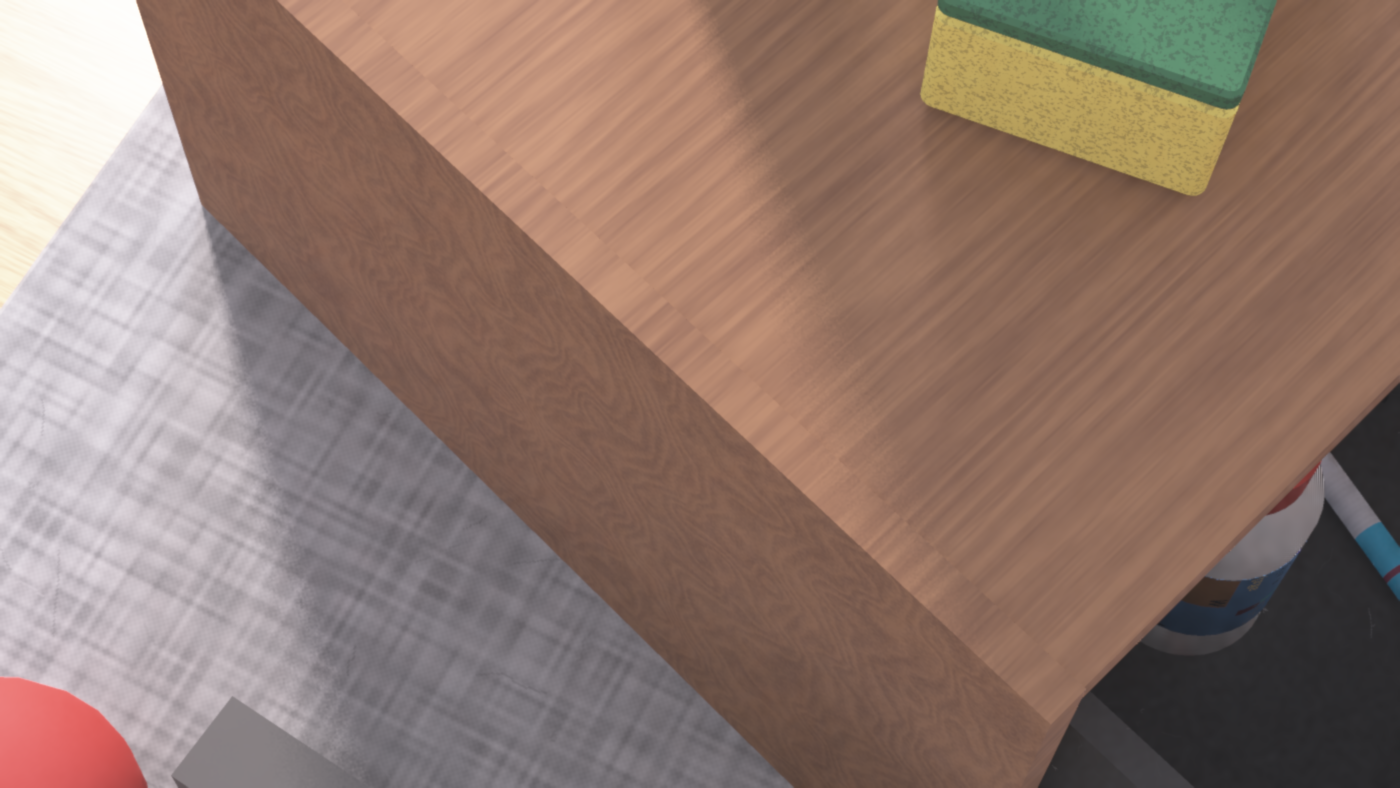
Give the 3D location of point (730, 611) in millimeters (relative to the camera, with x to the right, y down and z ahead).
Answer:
(7, 49, 576)

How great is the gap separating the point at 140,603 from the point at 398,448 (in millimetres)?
77

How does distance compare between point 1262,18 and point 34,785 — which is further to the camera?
point 34,785

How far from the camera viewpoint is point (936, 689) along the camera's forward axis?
0.502 m

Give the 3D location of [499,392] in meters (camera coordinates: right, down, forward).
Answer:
(-0.047, 0.000, 0.600)

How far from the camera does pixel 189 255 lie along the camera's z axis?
2.290 feet

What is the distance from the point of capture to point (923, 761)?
0.541 m

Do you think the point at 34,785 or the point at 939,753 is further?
the point at 34,785

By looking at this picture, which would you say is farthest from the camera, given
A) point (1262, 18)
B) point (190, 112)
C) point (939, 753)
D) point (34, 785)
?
point (190, 112)

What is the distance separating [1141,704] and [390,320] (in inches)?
8.24

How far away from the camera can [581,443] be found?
57.7 cm

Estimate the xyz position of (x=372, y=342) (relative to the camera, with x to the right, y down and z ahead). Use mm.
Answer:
(-85, -13, 662)

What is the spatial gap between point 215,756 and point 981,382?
0.219 meters

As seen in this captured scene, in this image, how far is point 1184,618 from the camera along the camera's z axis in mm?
619

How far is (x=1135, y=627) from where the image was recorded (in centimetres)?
47.5

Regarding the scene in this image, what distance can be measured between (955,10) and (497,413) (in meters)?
0.178

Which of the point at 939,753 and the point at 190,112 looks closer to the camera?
the point at 939,753

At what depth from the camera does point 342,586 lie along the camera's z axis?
0.658 metres

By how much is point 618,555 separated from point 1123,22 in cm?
19.9

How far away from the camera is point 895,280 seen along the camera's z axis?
50.4 cm

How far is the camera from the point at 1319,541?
655 millimetres

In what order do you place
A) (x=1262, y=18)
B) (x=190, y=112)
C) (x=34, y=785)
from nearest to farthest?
1. (x=1262, y=18)
2. (x=34, y=785)
3. (x=190, y=112)

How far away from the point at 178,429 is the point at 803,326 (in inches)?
9.37
